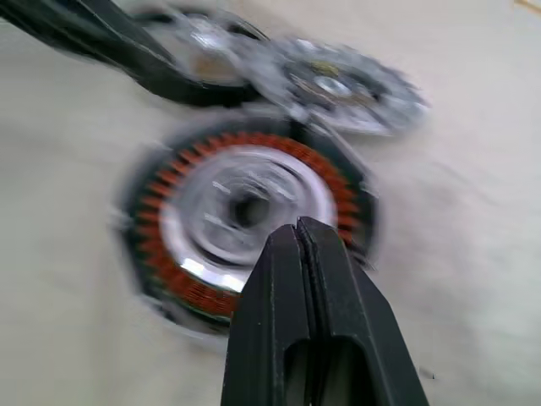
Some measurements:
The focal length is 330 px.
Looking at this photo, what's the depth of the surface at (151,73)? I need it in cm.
13.3 centimeters
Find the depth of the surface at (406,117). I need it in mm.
171 millimeters
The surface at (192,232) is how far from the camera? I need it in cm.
11.4 centimeters
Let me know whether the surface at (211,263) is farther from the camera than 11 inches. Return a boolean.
false
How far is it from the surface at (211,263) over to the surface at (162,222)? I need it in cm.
2.2 centimeters
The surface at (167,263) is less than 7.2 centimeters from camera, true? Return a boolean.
false
